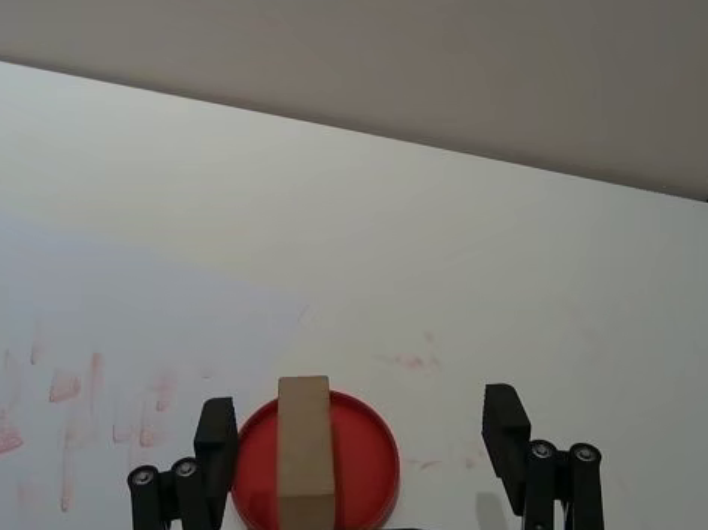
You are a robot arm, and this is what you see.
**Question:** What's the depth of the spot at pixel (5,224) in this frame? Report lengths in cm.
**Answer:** Around 32.8 cm.

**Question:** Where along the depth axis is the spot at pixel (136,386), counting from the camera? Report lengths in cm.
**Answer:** Around 26.3 cm.

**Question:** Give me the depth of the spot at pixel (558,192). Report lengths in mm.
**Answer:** Around 377 mm.

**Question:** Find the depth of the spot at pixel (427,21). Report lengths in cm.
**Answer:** Around 37.6 cm.

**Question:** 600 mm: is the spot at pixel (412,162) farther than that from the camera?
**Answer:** No.

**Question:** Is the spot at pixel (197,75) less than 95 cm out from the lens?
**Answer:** Yes.

